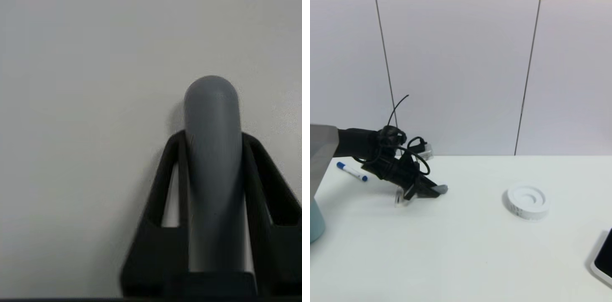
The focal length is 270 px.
What is the distance between pixel [154, 90] and the peeler near [212, 168], measured point to point? Round it. Reply in plain English.

I'd say 5 centimeters.

Tell me the distance from the camera to the peeler near [212, 168]. Round it. Reply in plain English.

10 centimeters from the camera.

i need the depth for pixel [135, 130]
Round it. Reply in plain English.

About 13 centimeters.

Give me the depth of pixel [154, 90]. Round it. Reply in plain English.

13 centimeters, roughly.

How far into the scene is pixel [123, 172], counting from the camera? Round it. Reply in plain English.

Roughly 13 centimeters.

What's the distance to pixel [114, 136] from the camera position? Round it. Reply in plain English.

About 13 centimeters.

Quick one: depth of pixel [85, 103]? Round it. Reply in plain English.

Close to 14 centimeters.

Please report the distance between the lens and pixel [2, 247]. Round it. Reply in plain English.

Approximately 13 centimeters.

